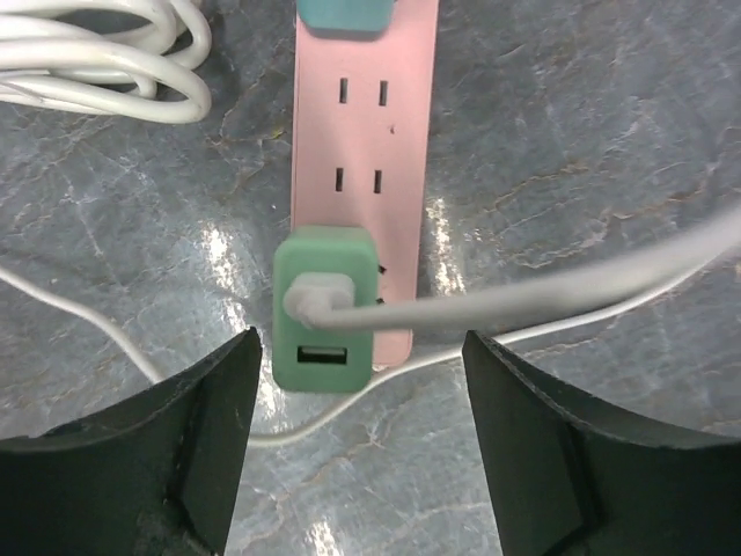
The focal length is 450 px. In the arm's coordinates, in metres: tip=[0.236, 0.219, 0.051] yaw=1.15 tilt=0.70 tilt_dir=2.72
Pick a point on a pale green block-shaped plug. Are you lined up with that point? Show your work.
Pale green block-shaped plug: at (313, 359)
Spot straight below the gripper: (362, 342)
Gap right in the picture ~ -0.013 m
Gap up in the picture ~ 0.004 m
Picture right, in the arm's axes = (cos(yaw), sin(yaw)) = (cos(1.15), sin(1.15)) = (0.408, 0.913)
Picture up, in the arm's axes = (-sin(yaw), cos(yaw)) = (-0.913, 0.408)
Move = gap right * picture right + gap up * picture up = -0.013 * (0.408, 0.913) + 0.004 * (-0.913, 0.408) = (-0.009, -0.010) m
Goal = tip + move = (0.236, 0.219) + (-0.009, -0.010) = (0.227, 0.209) m
Distance to move = sqrt((-0.009)**2 + (-0.010)**2) = 0.013 m
Lined up (within 0.02 m)? 0.013 < 0.02, so yes
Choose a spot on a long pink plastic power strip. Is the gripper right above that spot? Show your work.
Long pink plastic power strip: at (364, 92)
Spot straight below the gripper: (362, 342)
Gap right in the picture ~ 0.001 m
Gap up in the picture ~ 0.079 m
Picture right, in the arm's axes = (cos(yaw), sin(yaw)) = (cos(1.15), sin(1.15)) = (0.408, 0.913)
Picture up, in the arm's axes = (-sin(yaw), cos(yaw)) = (-0.913, 0.408)
Move = gap right * picture right + gap up * picture up = 0.001 * (0.408, 0.913) + 0.079 * (-0.913, 0.408) = (-0.072, 0.033) m
Goal = tip + move = (0.236, 0.219) + (-0.072, 0.033) = (0.164, 0.252) m
Distance to move = sqrt((-0.072)**2 + 0.033**2) = 0.079 m
Lined up (within 0.02 m)? 0.079 >= 0.02, so no
